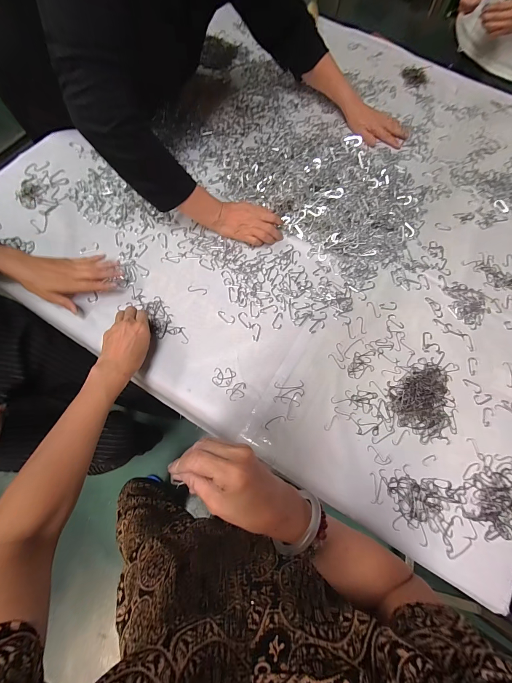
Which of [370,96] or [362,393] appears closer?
[362,393]

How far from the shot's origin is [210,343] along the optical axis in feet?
1.70

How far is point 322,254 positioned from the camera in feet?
1.95

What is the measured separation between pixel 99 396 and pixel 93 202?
1.550 feet

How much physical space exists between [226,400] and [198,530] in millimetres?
257

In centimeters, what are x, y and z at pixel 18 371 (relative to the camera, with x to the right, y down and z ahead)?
(-47.6, 6.0, 55.6)

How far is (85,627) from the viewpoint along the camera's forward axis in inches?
37.42

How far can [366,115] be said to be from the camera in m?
0.69

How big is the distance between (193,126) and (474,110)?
76.9 cm

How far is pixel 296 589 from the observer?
1.169 ft

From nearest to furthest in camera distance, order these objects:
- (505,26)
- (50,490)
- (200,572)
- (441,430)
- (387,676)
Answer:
(387,676) → (50,490) → (200,572) → (441,430) → (505,26)

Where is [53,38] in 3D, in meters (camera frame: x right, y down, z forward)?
(-0.266, -0.399, 0.365)

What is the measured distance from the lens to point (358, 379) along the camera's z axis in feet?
1.67

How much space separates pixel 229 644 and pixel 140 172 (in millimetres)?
631

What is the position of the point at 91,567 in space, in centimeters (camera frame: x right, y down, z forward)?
(-60.6, 83.1, 102.0)

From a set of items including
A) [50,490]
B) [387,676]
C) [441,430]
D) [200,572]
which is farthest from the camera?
[441,430]

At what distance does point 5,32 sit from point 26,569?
0.94 meters

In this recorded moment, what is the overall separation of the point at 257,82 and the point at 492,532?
1.13 m

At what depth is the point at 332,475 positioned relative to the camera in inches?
17.65

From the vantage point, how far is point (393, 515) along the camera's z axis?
0.43 metres

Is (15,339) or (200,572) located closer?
(200,572)

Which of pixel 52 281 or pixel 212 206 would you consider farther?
pixel 212 206

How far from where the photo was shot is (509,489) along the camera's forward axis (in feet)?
1.49
